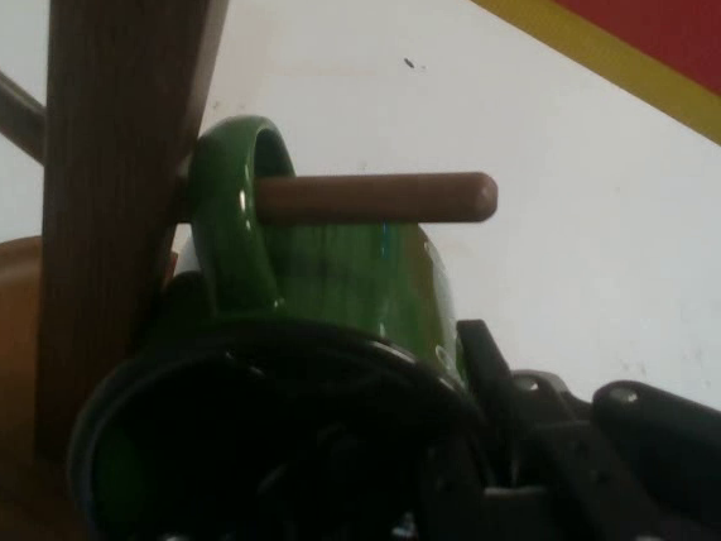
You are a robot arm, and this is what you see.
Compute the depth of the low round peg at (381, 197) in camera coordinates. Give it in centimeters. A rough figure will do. ~14 cm
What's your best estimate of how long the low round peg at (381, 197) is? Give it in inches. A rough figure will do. ~2 in
